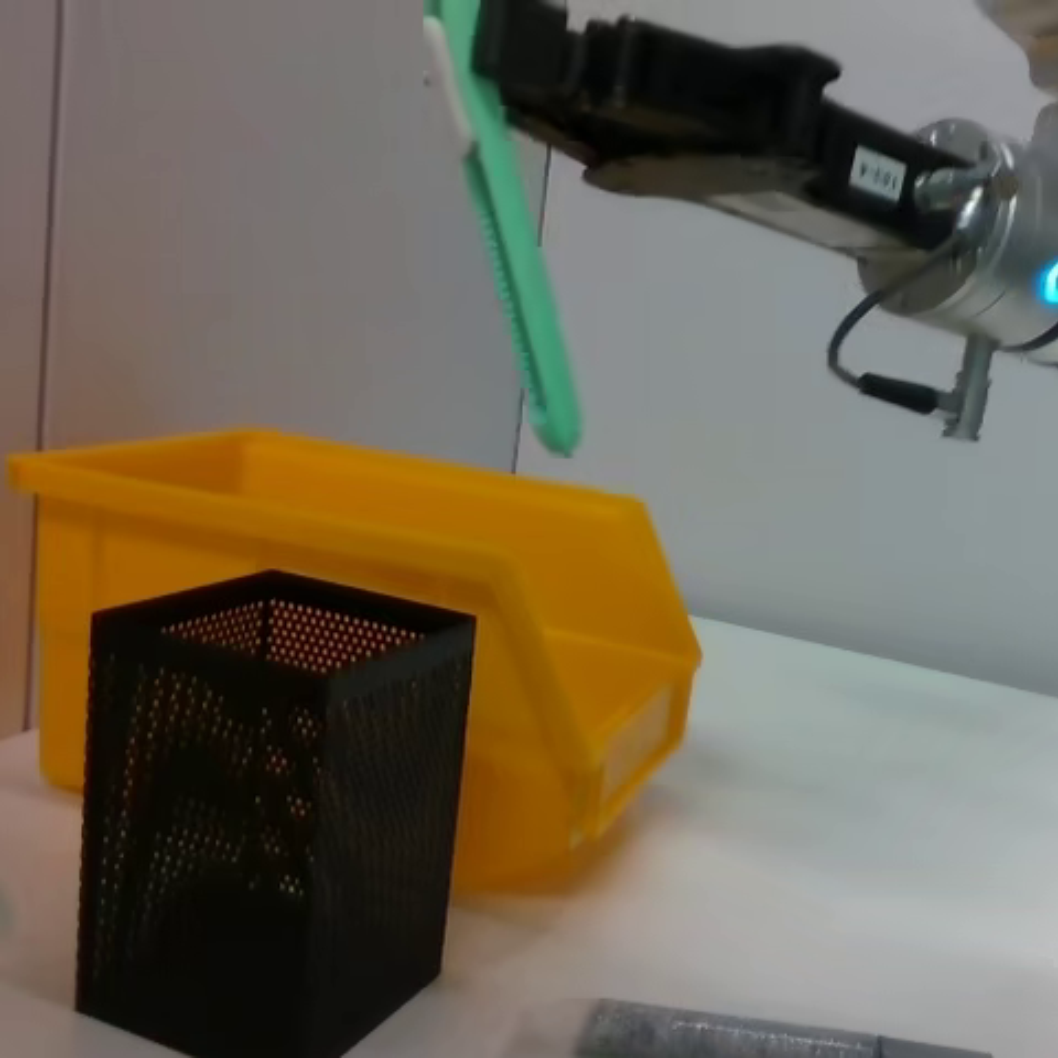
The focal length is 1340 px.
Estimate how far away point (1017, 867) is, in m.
0.537
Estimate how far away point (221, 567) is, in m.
0.445
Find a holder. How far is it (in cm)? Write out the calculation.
Position in the image: (263, 816)
Edges: (82, 807), (454, 824)
Size in pixels = √((454 − 82)² + (824 − 807)²) = 372 px
Actual size ≈ 9.7 cm
Depth = focal length × actual size / size in pixels = 1340 × 9.7 / 372 = 34.9 cm
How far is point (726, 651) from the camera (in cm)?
78.8
